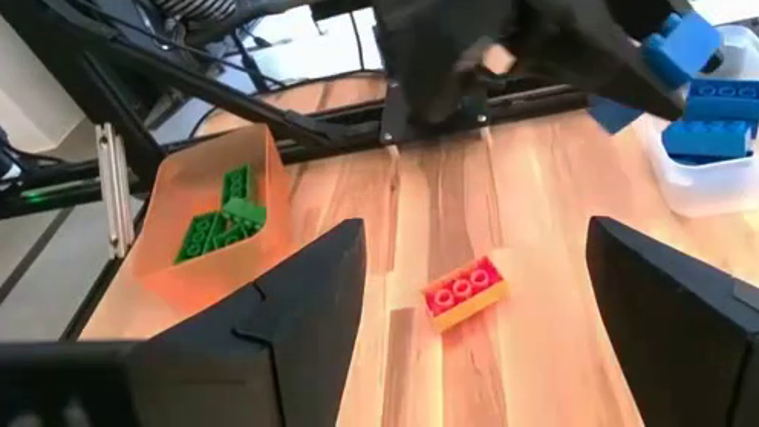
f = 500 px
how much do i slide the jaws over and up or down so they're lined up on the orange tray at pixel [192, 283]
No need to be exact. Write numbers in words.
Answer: Left twenty-three centimetres, then down twenty-one centimetres
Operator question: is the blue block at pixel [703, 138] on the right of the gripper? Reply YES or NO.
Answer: YES
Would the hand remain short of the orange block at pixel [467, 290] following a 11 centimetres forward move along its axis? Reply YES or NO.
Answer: YES
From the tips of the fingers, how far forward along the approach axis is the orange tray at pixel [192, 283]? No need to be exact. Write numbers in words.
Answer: Twenty-seven centimetres
